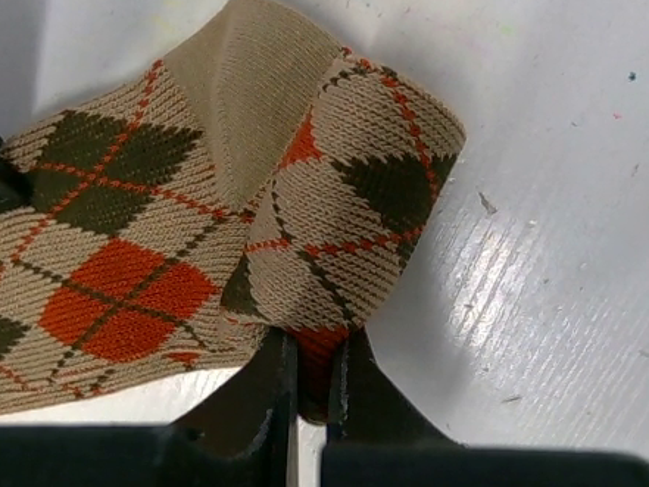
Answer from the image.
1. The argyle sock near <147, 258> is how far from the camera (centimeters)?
~15.8 centimeters.
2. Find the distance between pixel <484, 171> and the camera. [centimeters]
~15.2 centimeters.
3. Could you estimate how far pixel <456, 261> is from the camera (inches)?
~6.2 inches.
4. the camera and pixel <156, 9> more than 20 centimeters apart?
No.
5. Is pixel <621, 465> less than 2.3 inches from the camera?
Yes.
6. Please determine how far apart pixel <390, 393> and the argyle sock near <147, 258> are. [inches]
~3.5 inches.
